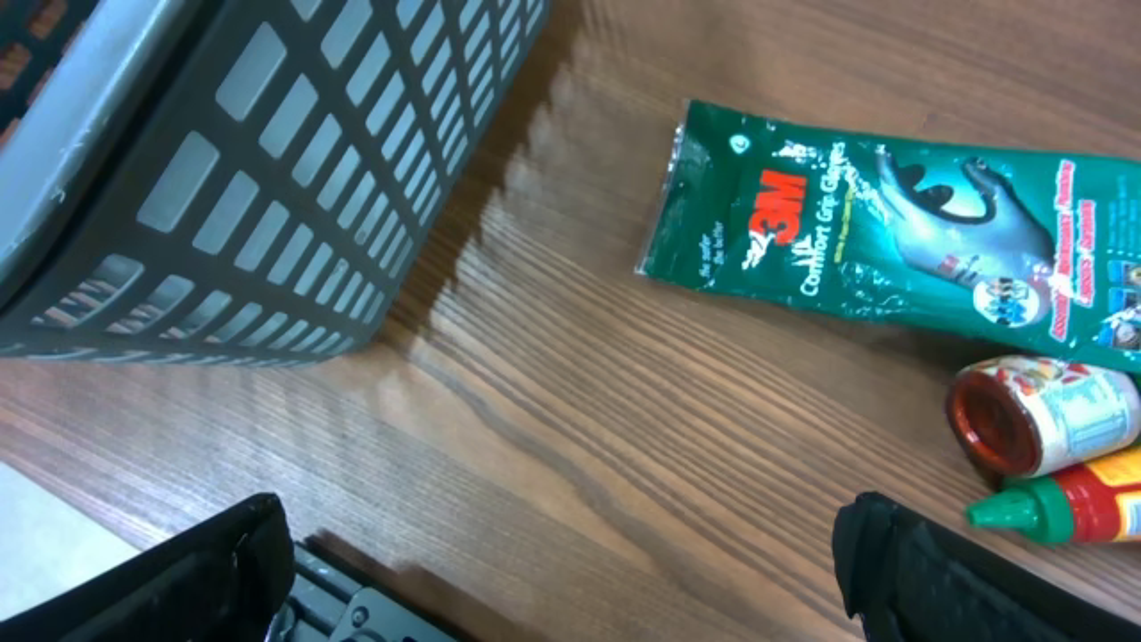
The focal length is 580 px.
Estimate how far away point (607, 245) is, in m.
0.39
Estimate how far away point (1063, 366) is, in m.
0.31
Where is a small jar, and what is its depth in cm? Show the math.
Location: (1043, 412)
Endpoints: (1043, 359), (1043, 473)
Size in the image = 473 - 359 = 114 px
Actual size ~ 6.1 cm
Depth = focal length * actual size / size in the image = 580 * 6.1 / 114 = 31.0 cm
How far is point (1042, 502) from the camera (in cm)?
31.7
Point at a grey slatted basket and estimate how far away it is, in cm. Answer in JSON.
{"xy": [223, 216], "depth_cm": 17.6}
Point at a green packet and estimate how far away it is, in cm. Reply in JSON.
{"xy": [972, 241], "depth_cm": 34.1}
